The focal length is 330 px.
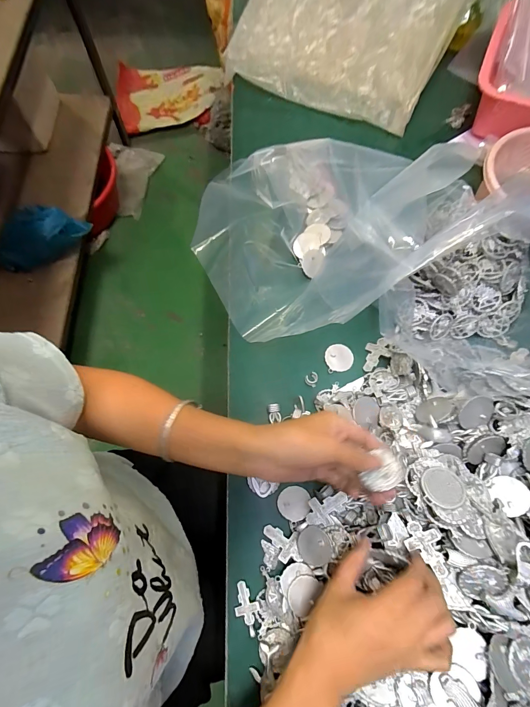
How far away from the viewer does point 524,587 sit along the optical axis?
10.00 inches

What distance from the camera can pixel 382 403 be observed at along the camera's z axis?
1.258 feet

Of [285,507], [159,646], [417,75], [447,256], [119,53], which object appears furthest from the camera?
[119,53]

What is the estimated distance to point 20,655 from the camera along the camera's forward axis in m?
0.139

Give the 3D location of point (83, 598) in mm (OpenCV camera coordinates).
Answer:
(-105, 143, 167)

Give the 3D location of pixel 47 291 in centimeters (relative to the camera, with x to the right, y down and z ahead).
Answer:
(-69.1, -17.9, 104.9)

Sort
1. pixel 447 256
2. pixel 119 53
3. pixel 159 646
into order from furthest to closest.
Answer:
pixel 119 53
pixel 447 256
pixel 159 646

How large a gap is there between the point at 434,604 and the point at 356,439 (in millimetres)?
140

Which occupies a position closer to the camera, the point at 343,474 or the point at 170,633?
the point at 170,633

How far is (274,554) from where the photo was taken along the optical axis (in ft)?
1.062

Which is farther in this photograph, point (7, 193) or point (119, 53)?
point (119, 53)

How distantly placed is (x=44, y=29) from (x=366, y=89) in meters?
1.998

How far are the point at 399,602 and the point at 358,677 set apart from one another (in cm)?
6.6

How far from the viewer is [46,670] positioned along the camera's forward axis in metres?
0.142

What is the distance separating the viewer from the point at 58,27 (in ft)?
5.756

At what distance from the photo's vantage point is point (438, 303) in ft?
1.409

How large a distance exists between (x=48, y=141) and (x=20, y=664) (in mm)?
1598

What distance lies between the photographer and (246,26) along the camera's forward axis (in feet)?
1.992

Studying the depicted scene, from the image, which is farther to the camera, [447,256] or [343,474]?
[447,256]

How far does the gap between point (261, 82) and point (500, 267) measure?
1.574ft

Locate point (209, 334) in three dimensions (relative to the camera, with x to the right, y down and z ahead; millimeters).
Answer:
(-205, -49, 1209)

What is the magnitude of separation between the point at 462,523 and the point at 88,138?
5.154ft

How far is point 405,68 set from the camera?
1.897ft
